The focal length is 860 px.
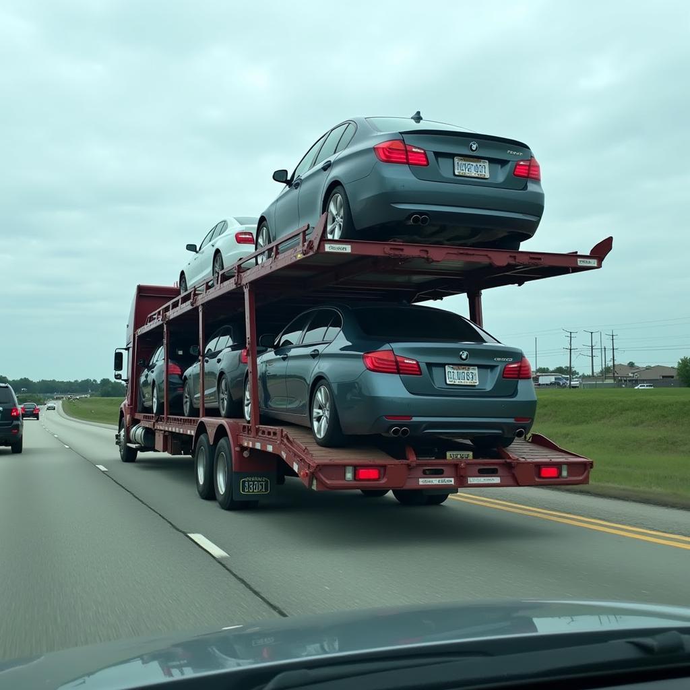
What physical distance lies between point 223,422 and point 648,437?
78.2 feet

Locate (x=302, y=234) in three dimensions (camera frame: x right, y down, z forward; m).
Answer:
(-0.41, -1.05, 8.18)

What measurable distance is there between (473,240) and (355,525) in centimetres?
330

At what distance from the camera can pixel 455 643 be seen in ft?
7.30

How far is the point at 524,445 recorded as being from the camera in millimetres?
9188

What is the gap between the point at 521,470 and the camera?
8.23 metres

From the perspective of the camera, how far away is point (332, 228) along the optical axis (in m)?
9.27

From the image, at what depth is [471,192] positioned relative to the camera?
8344 mm

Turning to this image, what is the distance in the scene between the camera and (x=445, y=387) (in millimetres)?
8008

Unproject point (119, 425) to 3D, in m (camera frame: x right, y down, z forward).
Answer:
(-5.44, 1.94, 20.81)

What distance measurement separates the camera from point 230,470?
1009cm

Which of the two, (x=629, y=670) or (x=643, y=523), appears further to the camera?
(x=643, y=523)

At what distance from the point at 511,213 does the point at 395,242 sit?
1.28m

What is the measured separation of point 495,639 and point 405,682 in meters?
0.35

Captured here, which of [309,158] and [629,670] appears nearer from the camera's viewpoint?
[629,670]

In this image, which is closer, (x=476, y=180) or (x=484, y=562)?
(x=484, y=562)

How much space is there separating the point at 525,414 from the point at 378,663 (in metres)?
6.52

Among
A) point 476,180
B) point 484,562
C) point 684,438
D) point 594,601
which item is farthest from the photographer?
point 684,438

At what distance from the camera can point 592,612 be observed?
2.71 metres

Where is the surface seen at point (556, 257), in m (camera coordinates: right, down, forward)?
(2.09, -0.87, 8.52)

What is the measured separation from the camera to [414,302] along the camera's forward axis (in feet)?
38.8

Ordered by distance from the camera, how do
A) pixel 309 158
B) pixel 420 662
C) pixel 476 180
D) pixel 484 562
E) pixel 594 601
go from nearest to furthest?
pixel 420 662 < pixel 594 601 < pixel 484 562 < pixel 476 180 < pixel 309 158

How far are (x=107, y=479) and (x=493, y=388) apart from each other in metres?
9.23
